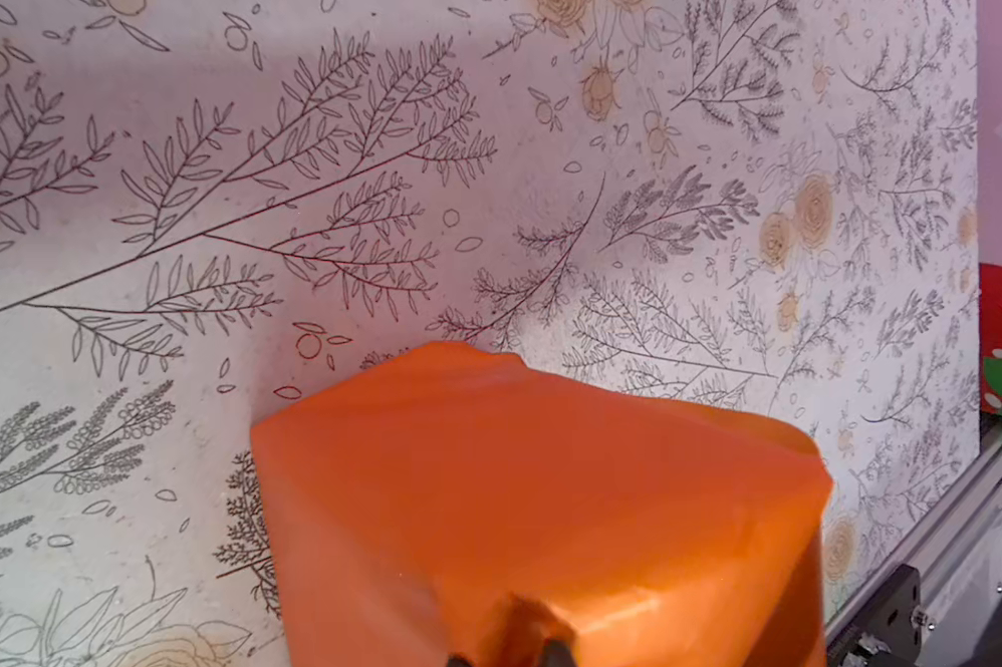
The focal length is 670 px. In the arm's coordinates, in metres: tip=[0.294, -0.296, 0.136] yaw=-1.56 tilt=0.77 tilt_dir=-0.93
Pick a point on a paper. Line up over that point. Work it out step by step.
Paper: pixel (538, 494)
Going straight down, the gripper lands at: (400, 575)
Offset right in the picture ≈ 0.022 m
Offset up in the picture ≈ 0.013 m
Picture right, in the arm's axes = (cos(yaw), sin(yaw)) = (cos(-1.56), sin(-1.56)) = (0.011, -1.000)
Picture up, in the arm's axes = (-sin(yaw), cos(yaw)) = (1.000, 0.011)
Move = offset right × picture right + offset up × picture up = 0.022 × (0.011, -1.000) + 0.013 × (1.000, 0.011) = (0.013, -0.022) m
New position = tip + move = (0.294, -0.296) + (0.013, -0.022) = (0.307, -0.318) m
Distance to move = √(0.013² + (-0.022)²) = 0.026 m
Lined up before moving (within 0.02 m)? 0.026 ≥ 0.02, so no
